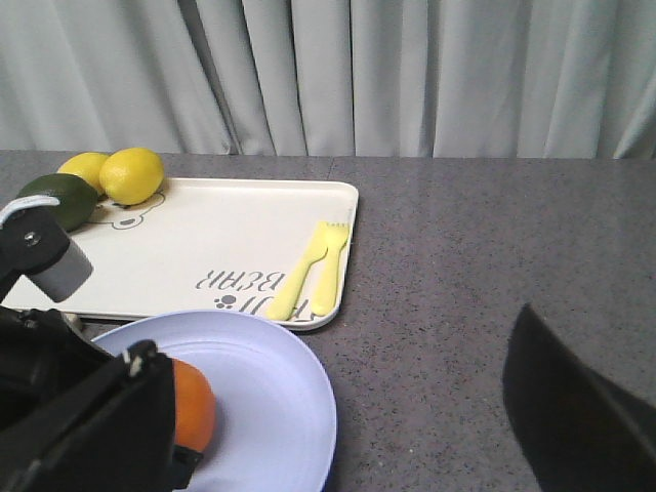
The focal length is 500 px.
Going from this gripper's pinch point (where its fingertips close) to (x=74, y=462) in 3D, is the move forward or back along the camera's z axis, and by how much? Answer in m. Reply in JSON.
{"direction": "back", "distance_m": 0.039}

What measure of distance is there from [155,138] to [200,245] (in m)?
0.30

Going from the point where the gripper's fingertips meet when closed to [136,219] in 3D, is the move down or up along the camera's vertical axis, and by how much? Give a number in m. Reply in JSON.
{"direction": "up", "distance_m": 0.049}

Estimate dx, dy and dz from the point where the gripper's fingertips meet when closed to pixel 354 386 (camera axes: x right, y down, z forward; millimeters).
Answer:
(19, 84, 266)

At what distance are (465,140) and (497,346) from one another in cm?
37.0

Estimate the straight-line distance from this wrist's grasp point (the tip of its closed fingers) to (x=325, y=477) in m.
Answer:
0.20

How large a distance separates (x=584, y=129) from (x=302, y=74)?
38.0 cm

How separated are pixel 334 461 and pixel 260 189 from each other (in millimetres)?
389

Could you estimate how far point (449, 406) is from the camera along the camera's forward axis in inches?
14.31

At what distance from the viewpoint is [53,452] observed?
0.237 feet

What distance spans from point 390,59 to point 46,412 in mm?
647

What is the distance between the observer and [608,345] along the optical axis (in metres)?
0.41

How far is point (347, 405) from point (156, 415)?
0.923ft

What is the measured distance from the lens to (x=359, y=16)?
2.056ft

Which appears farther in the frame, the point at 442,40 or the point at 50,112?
the point at 50,112

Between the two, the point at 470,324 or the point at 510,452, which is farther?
the point at 470,324

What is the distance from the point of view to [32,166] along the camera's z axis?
74.7 cm

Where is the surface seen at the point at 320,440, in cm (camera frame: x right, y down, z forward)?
(-0.3, 13.1, 32.3)

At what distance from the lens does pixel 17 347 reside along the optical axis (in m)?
0.22

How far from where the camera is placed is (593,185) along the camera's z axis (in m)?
0.63

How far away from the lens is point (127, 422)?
0.311 ft

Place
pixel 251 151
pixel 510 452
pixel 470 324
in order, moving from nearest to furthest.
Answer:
1. pixel 510 452
2. pixel 470 324
3. pixel 251 151

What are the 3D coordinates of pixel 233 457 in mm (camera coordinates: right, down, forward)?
(-61, 148, 336)

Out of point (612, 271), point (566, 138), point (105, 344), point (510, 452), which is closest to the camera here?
point (510, 452)

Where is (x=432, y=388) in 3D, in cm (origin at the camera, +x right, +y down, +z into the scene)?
(8.0, 11.5, 37.7)

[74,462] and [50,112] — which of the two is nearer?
[74,462]

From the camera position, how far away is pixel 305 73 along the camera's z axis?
2.240 ft
